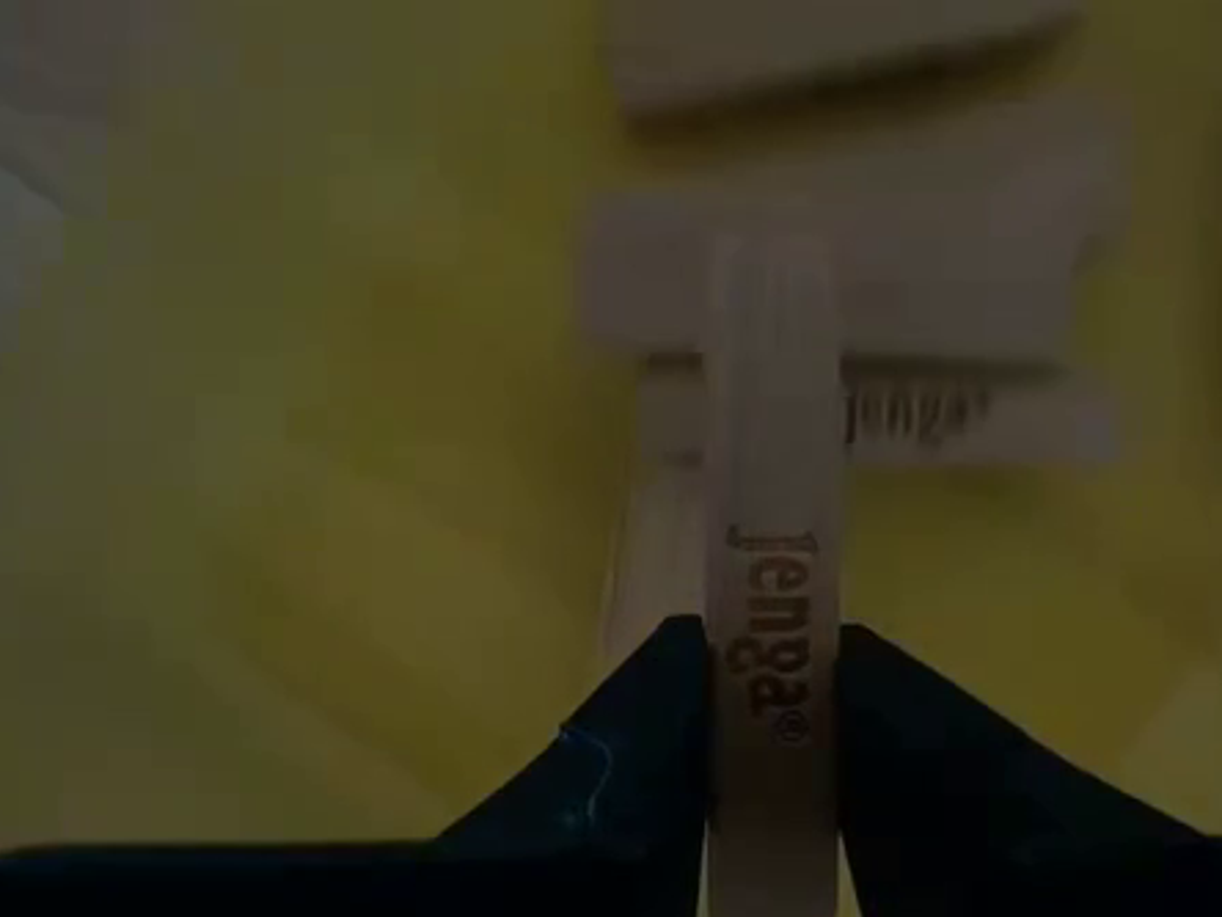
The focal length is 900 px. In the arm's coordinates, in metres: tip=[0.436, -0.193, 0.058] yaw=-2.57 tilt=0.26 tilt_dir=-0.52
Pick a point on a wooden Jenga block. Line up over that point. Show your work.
Wooden Jenga block: pixel (769, 687)
Spot straight below the gripper: (774, 651)
Error right in the picture: about -0.001 m
Error up in the picture: about -0.001 m
Picture right, in the arm's axes = (cos(yaw), sin(yaw)) = (cos(-2.57), sin(-2.57)) = (-0.841, -0.541)
Picture up, in the arm's axes = (-sin(yaw), cos(yaw)) = (0.541, -0.841)
Move = error right * picture right + error up * picture up = -0.001 * (-0.841, -0.541) + (-0.001) * (0.541, -0.841) = (0.000, 0.001) m
New position = tip + move = (0.436, -0.193) + (0.000, 0.001) = (0.436, -0.192) m
Length of the move = sqrt(0.000^2 + 0.001^2) = 0.001 m
Lined up before the move (within 0.02 m)? 0.001 < 0.02, so yes
